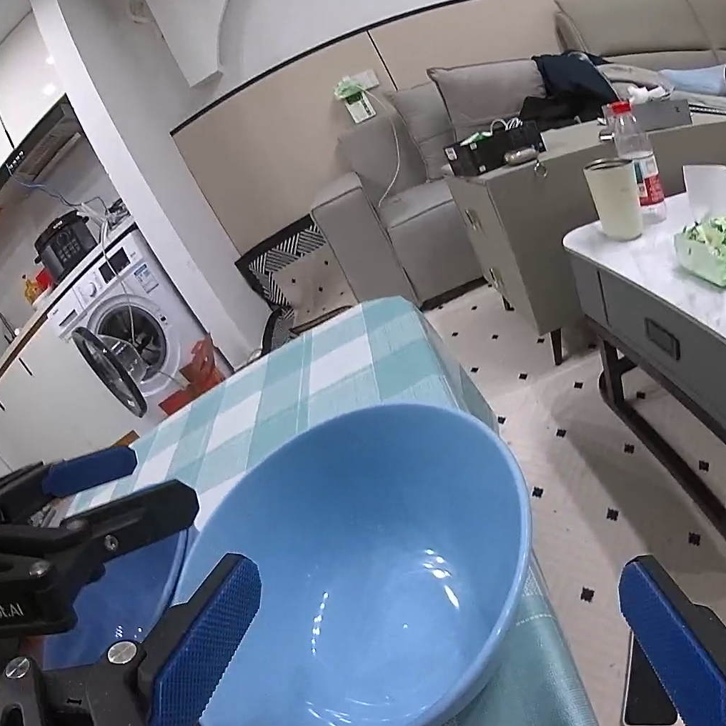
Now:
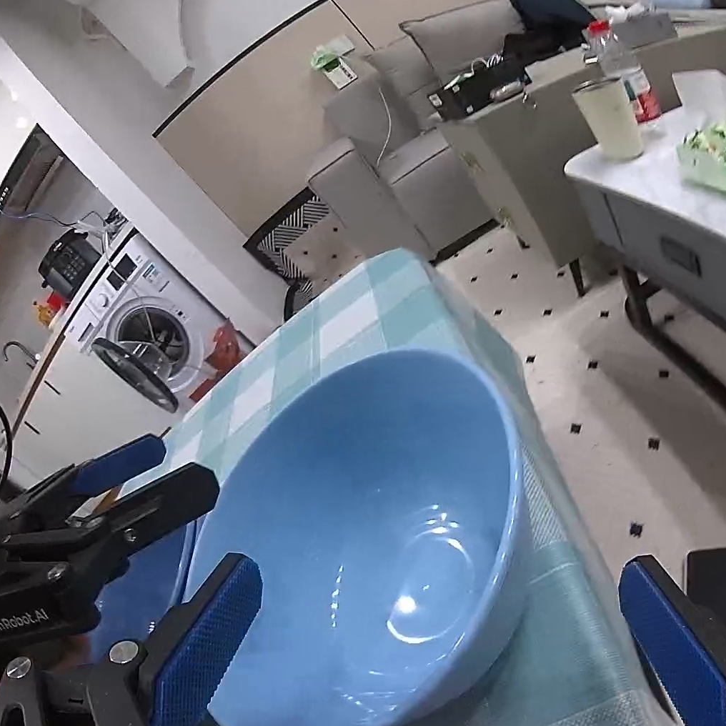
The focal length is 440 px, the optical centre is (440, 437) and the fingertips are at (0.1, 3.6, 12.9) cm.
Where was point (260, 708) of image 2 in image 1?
[245, 717]
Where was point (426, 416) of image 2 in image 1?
[430, 467]
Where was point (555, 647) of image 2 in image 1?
[527, 688]
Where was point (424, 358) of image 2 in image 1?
[435, 413]
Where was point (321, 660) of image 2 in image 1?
[302, 680]
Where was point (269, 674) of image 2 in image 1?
[253, 686]
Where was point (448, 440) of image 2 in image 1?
[448, 491]
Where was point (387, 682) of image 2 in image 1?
[368, 708]
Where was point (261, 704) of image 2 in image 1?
[245, 714]
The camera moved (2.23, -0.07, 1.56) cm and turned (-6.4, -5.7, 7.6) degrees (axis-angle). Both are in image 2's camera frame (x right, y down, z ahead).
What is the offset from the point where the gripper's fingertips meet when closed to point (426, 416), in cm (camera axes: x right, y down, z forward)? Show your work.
In image 1: (430, 467)
Lens distortion: small
Without the rotation = (430, 467) rotated by (6.4, 5.7, -7.6) degrees = (475, 416)
Parallax in x = 475 − 426 = 49 px
Pixels from centre = 475 − 440 = 35 px
Depth = (focal length × move right − pixels from centre × move ahead) ÷ parallax = (440 × 2.23 − 35 × 1.56) ÷ 49 = (981.2 − 54.6) ÷ 49 = 926.6 ÷ 49 = 18.9 cm
Right of the camera = (x − centre x) × depth ÷ focal length = (426 − 440) × 18.9 ÷ 440 = -0.6 cm
Down from the camera = (y − centre y) × depth ÷ focal length = (416 − 437) × 18.9 ÷ 440 = -0.9 cm
Offset = (right, down, depth) − fingertips = (-0.6, -0.9, 18.9) − (0.1, 3.6, 12.9) = (-0.7, -4.5, 6.0) cm
Would the fingertips close on that exact spot? no
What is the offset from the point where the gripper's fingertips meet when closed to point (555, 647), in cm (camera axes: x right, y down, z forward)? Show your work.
In image 1: (527, 688)
Lens distortion: too large to triangulate
Depth by eye ≈ 16.3 cm
Right of the camera ≈ 4.8 cm
Down from the camera ≈ 8.7 cm
Offset = (right, down, depth) − fingertips = (4.8, 8.7, 16.3) − (0.1, 3.6, 12.9) = (4.7, 5.1, 3.4) cm
Would the fingertips close on that exact spot? no
